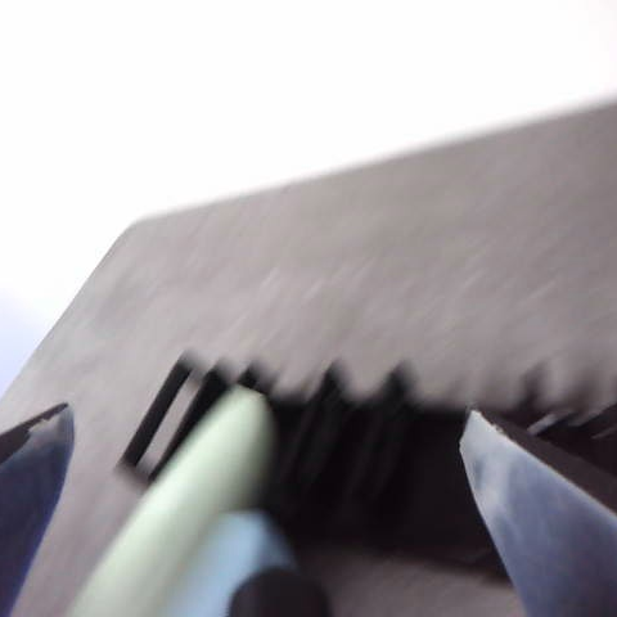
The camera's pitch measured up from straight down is 52°.
